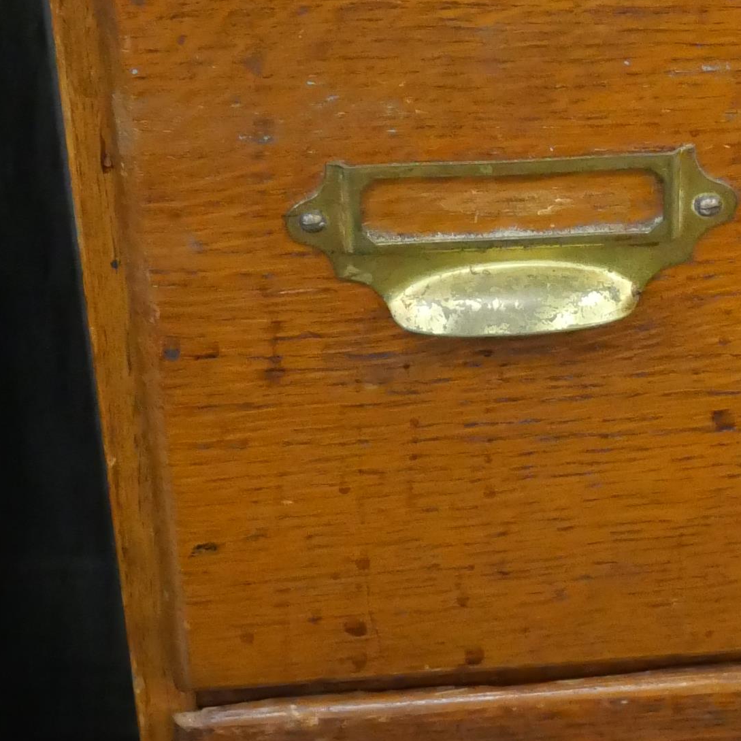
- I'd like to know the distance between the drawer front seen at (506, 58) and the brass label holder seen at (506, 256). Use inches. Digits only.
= 2.1
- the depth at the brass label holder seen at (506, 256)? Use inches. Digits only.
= 40.9
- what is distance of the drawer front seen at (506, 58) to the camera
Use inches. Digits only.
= 39.8
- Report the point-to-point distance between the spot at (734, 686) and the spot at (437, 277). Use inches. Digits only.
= 6.8
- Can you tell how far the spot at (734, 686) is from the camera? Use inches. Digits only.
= 45.3
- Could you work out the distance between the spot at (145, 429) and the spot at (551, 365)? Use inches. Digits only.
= 4.1
